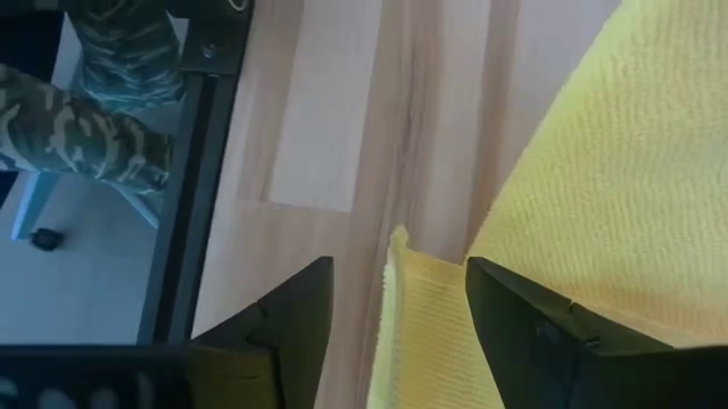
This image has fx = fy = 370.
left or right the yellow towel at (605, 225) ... Right.
